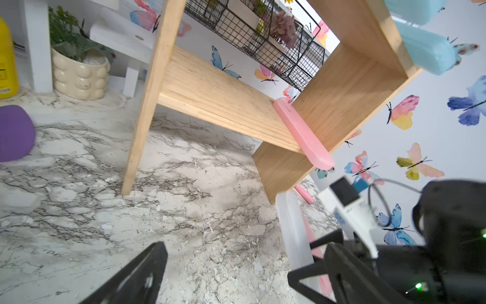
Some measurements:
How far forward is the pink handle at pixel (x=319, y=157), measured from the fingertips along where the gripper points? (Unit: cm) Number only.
23.4
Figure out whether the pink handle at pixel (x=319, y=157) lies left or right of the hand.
right
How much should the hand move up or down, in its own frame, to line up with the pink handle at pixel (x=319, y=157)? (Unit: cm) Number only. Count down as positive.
6.8
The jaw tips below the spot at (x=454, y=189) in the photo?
yes
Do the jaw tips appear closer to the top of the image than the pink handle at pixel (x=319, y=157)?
no
